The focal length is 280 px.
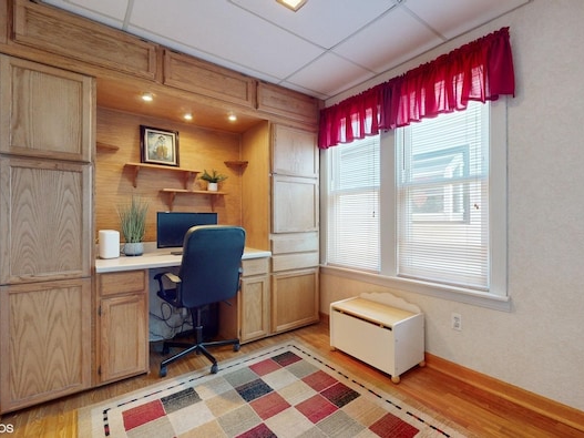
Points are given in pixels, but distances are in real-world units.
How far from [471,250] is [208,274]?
77.0 inches

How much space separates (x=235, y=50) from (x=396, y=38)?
123cm

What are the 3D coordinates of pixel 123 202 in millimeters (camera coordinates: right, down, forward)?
(-1568, -155, 2537)

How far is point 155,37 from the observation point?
204 centimetres

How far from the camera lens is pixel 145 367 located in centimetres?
206

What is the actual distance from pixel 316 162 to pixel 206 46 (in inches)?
61.3

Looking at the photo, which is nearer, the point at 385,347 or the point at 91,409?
the point at 91,409

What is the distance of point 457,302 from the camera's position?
2.19 meters

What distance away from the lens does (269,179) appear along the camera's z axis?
9.25 ft

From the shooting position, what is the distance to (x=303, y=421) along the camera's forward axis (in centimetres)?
168

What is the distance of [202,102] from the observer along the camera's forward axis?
7.76ft

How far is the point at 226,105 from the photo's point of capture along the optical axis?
251 centimetres

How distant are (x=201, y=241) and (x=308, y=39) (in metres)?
1.70

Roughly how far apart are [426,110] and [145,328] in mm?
2716

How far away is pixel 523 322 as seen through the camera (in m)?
1.89

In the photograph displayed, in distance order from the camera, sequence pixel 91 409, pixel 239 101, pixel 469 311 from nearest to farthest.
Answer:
1. pixel 91 409
2. pixel 469 311
3. pixel 239 101

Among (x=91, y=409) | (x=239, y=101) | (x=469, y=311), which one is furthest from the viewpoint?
(x=239, y=101)

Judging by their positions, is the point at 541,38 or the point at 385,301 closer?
the point at 541,38

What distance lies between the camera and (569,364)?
172 centimetres

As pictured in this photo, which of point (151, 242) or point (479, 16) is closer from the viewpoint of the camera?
point (479, 16)

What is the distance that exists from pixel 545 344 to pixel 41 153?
3317 millimetres

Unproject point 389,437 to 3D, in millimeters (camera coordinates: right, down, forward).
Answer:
(528, 1195, 1581)

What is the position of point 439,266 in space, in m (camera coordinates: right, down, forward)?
(1.17, 0.38, 2.33)
